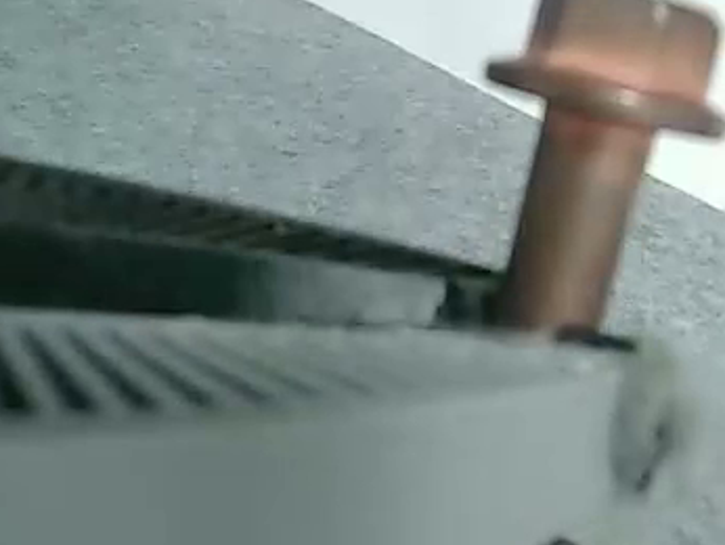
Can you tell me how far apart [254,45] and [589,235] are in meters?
0.493

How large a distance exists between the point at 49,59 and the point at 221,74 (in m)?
0.082

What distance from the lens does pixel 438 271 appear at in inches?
3.87

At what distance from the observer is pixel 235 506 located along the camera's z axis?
0.170 ft

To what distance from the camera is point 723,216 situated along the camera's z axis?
1.537 ft

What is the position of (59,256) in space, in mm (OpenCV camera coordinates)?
(-28, -1, 93)

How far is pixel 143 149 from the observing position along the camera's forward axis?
1.438 ft

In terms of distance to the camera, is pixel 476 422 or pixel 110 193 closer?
pixel 476 422

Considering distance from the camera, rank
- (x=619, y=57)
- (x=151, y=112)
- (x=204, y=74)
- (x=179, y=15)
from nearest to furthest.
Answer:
(x=619, y=57) → (x=151, y=112) → (x=204, y=74) → (x=179, y=15)

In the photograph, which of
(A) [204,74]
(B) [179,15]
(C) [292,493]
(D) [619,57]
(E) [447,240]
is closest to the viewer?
(C) [292,493]

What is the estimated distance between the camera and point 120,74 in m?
0.500

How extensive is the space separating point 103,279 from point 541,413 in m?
0.046

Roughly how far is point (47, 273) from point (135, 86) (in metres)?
0.416

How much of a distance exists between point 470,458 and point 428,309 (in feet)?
0.119

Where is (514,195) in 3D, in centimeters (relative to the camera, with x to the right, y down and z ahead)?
(7.3, -3.7, 45.5)

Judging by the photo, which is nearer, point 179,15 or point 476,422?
point 476,422

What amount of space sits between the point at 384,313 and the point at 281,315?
0.010 metres

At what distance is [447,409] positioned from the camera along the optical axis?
6.1 centimetres

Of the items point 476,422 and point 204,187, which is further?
point 204,187

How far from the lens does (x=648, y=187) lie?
485mm

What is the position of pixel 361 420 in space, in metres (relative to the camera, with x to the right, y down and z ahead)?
(0.000, 0.009, 0.057)

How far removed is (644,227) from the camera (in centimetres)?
44.8

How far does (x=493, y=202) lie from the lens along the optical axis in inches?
17.55
